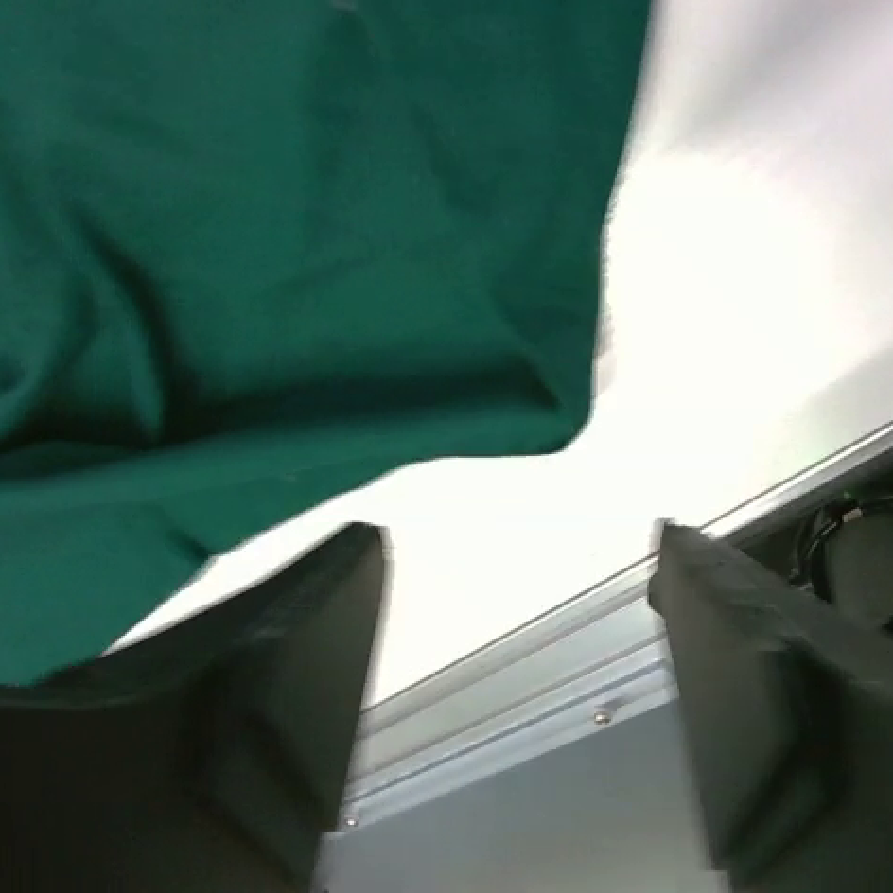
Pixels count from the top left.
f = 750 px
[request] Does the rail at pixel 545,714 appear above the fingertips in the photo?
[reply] no
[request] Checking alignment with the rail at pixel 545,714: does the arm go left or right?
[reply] right
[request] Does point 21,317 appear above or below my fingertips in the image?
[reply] above
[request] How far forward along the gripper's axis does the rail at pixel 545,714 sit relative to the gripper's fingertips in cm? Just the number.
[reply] 6.6
